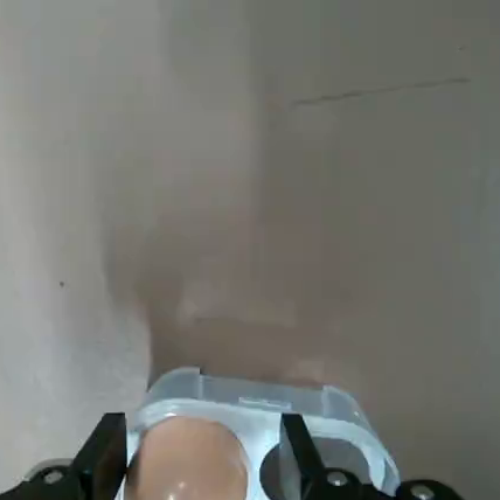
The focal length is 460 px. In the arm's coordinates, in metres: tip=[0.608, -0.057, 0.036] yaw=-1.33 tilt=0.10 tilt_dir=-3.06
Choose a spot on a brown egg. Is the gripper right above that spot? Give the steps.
Brown egg: pixel (188, 473)
Spot straight below the gripper: (205, 433)
Gap right in the image ≈ -0.003 m
Gap up in the image ≈ 0.000 m
Image right, in the arm's axes = (cos(yaw), sin(yaw)) = (cos(-1.33), sin(-1.33)) = (0.238, -0.971)
Image up, in the arm's axes = (-sin(yaw), cos(yaw)) = (0.971, 0.238)
Move = gap right * image right + gap up * image up = -0.003 * (0.238, -0.971) + 0.000 * (0.971, 0.238) = (-0.001, 0.003) m
Goal = tip + move = (0.608, -0.057) + (-0.001, 0.003) = (0.607, -0.054) m
Distance to move = sqrt((-0.001)^2 + 0.003^2) = 0.003 m
Lined up (within 0.02 m)? 0.003 < 0.02, so yes
